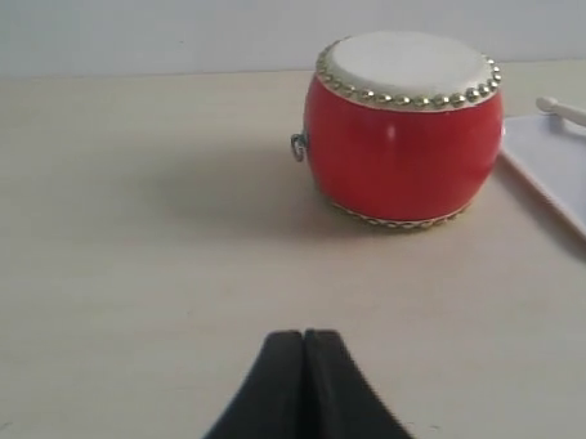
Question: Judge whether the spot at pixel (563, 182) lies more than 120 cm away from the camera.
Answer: no

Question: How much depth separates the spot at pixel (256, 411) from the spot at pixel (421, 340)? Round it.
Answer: roughly 27 cm

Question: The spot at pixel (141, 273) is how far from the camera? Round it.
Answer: roughly 40 cm

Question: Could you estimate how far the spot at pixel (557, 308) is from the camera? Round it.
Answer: roughly 38 cm

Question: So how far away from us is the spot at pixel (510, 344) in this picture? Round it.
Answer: roughly 36 cm

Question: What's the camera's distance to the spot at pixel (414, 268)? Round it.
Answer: roughly 41 cm

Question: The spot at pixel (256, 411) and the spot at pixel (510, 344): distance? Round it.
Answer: roughly 30 cm

